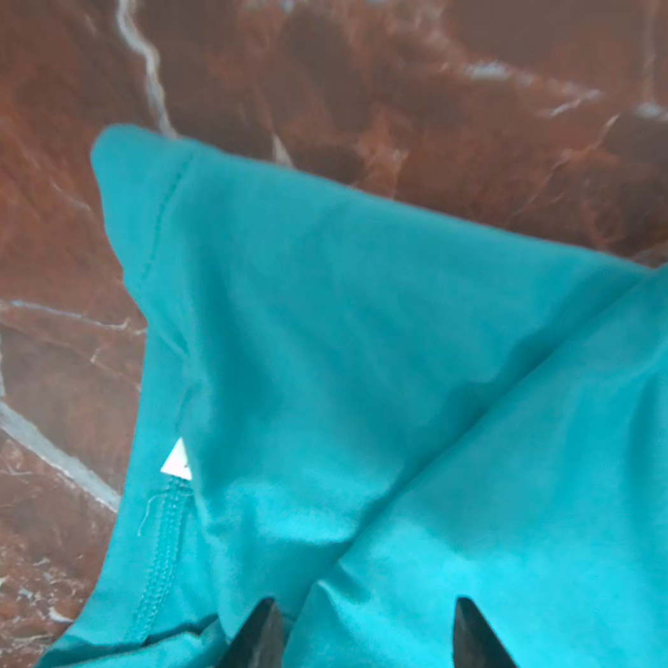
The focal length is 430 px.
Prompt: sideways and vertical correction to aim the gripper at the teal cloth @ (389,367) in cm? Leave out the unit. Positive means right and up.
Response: (1, 4)

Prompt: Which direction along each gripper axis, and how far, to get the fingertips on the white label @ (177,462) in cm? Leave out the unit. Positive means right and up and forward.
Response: (-5, 1, 4)

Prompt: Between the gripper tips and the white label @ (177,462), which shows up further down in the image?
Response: the gripper tips

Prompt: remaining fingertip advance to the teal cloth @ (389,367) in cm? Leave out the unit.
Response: 4

